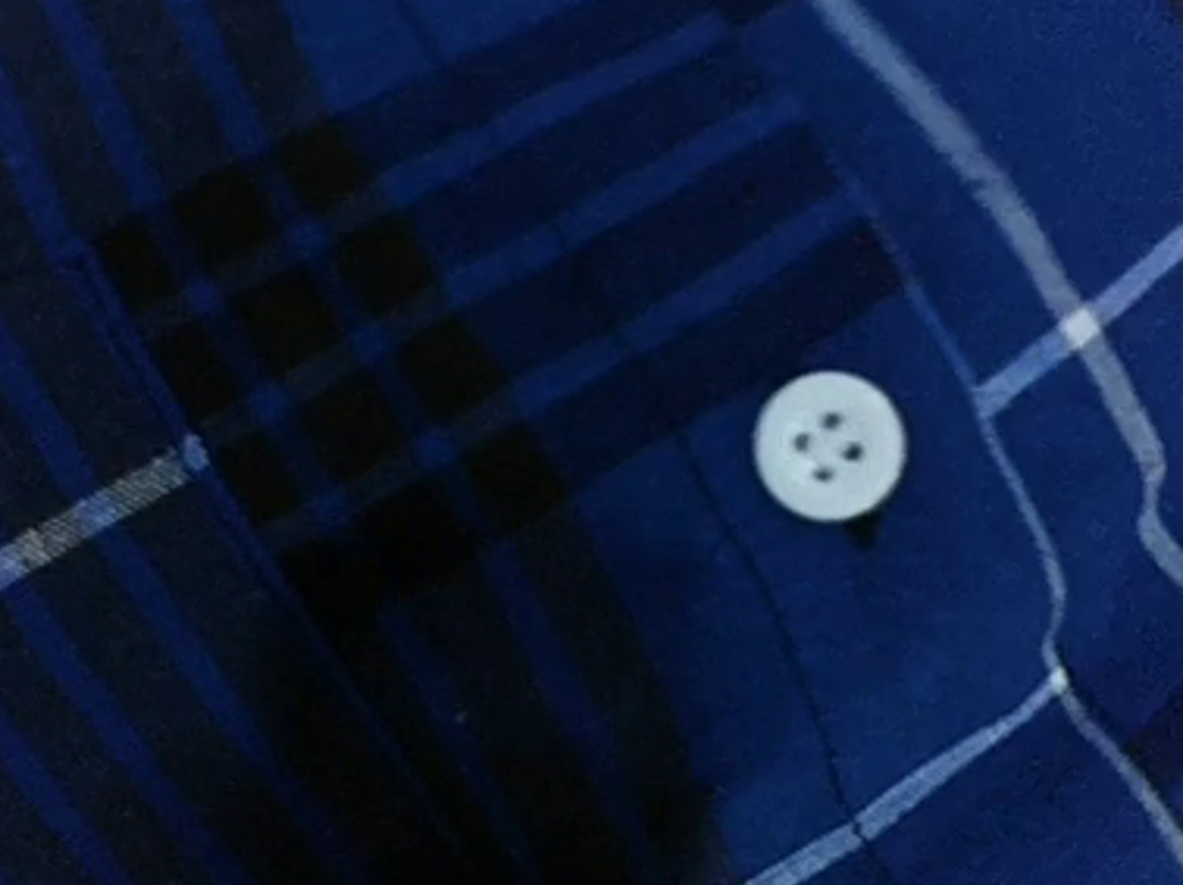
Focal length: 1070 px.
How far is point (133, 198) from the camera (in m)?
0.10
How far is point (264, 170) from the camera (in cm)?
10.1
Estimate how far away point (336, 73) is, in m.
0.10
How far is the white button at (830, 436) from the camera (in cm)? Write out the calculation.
Actual size: about 1.5 cm
Edges: (830, 373), (830, 520)
Size in the image = 520 - 373 = 147 px
Distance = focal length * actual size / size in the image = 1070 * 1.5 / 147 = 10.9 cm
